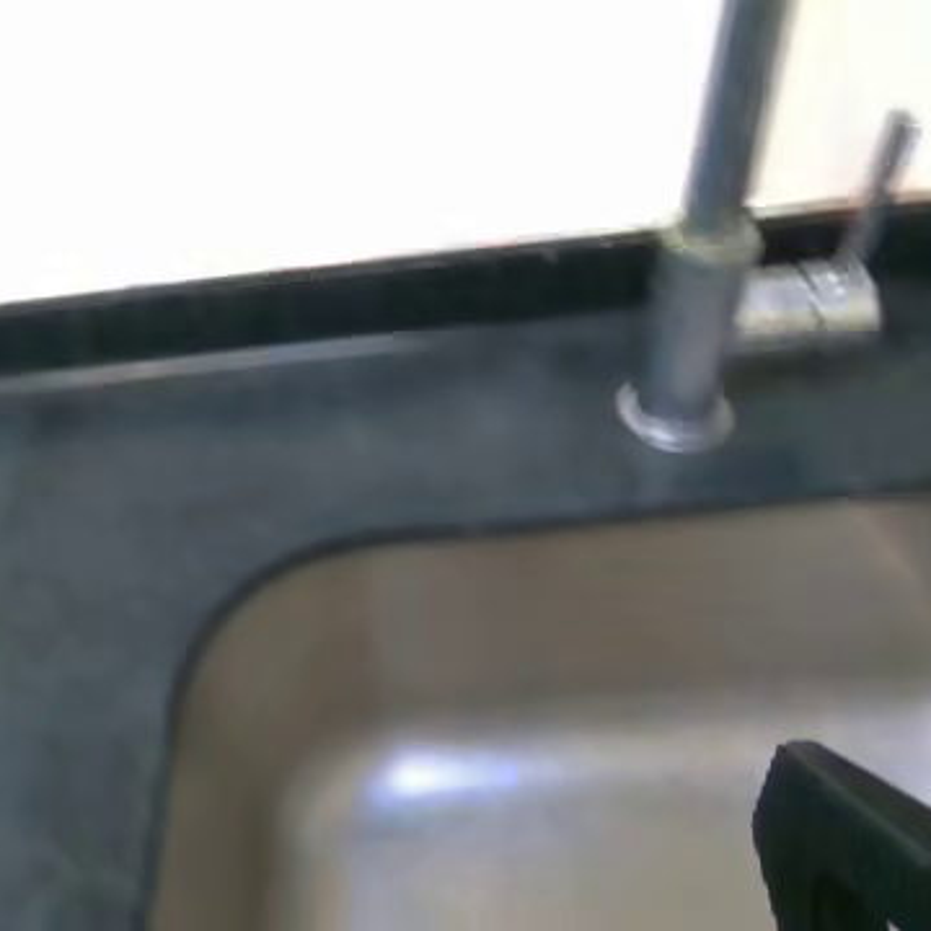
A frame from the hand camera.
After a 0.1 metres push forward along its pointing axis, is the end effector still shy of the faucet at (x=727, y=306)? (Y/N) Y
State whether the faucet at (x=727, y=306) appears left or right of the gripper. right
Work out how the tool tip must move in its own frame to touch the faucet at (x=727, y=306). right 0.144 metres; down 0.025 metres; forward 0.252 metres
